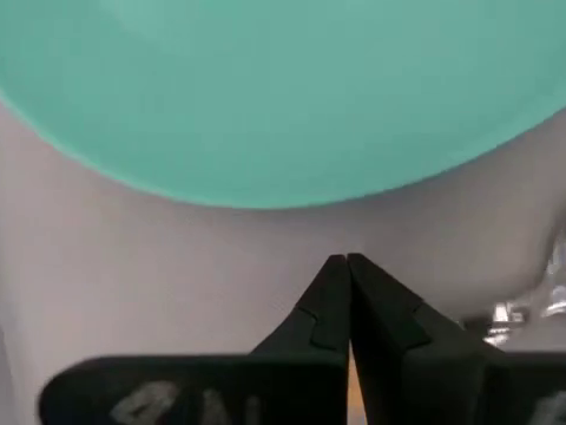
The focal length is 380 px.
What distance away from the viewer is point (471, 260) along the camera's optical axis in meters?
0.112

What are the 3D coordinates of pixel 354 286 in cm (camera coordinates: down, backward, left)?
(1.7, -8.7, -1.7)

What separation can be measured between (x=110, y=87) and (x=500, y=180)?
130 mm

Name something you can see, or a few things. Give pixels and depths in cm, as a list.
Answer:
- tray floor [144,260]: 14.5 cm

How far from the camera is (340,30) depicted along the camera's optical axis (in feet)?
0.388

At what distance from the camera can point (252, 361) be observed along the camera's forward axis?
1.34 inches

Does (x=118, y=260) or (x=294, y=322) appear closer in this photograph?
(x=294, y=322)

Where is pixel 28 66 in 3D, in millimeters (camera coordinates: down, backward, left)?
(-48, -131, 84)

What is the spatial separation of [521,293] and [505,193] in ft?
0.100

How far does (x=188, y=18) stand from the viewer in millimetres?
133

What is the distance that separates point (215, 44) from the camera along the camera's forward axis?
13.0 centimetres

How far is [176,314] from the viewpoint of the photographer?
143 mm

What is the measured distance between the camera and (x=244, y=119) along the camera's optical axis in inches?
4.91

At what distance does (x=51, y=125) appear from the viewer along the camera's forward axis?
0.123 metres

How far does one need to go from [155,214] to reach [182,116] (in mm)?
38

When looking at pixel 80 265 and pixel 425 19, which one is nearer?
pixel 425 19

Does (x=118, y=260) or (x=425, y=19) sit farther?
(x=118, y=260)

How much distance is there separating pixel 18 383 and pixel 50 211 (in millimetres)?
74
